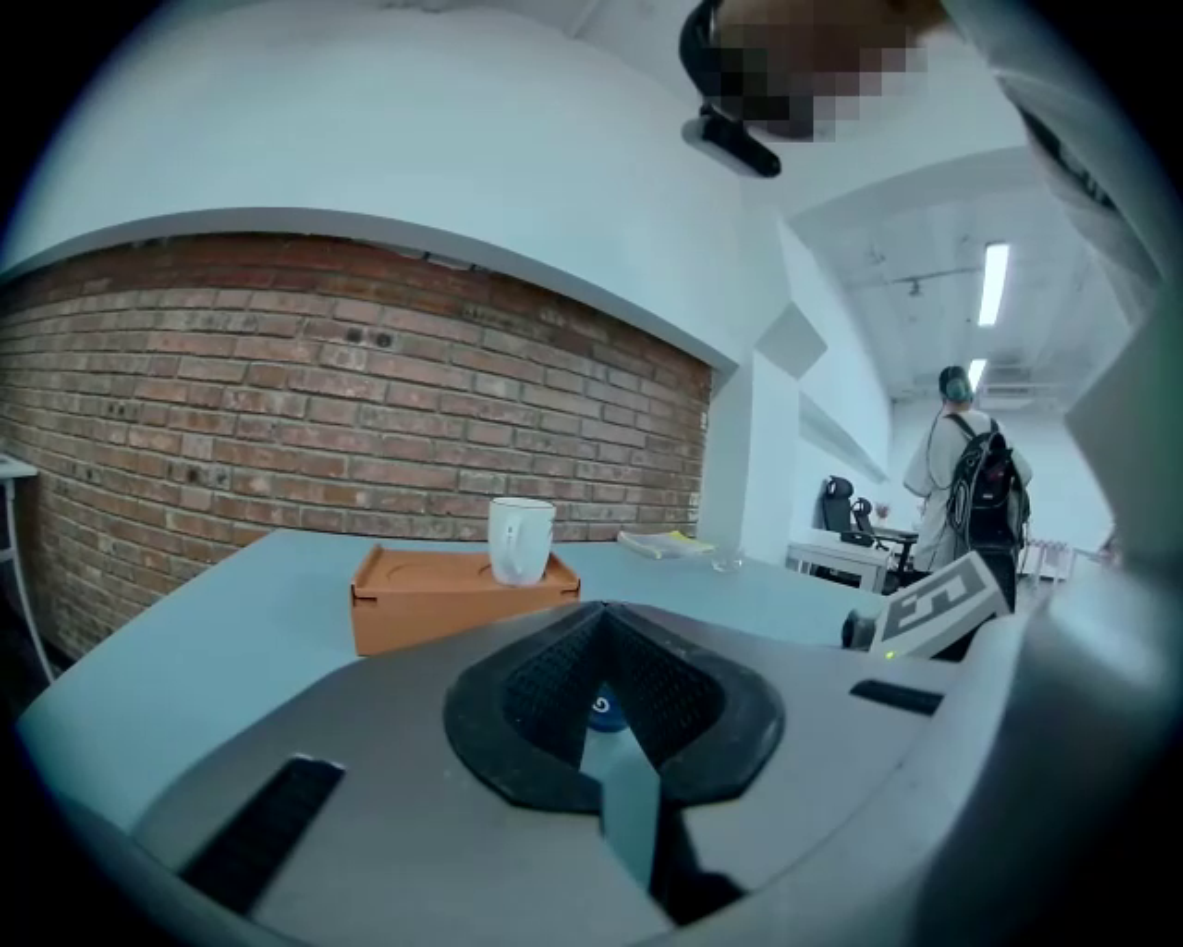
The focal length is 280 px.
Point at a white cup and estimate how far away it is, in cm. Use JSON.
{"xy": [518, 539], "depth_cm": 27.6}
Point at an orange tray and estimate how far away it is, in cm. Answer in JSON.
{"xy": [461, 596], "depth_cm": 24.6}
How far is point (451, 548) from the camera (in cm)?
56.2
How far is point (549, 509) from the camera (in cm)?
30.5
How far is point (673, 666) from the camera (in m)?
0.066
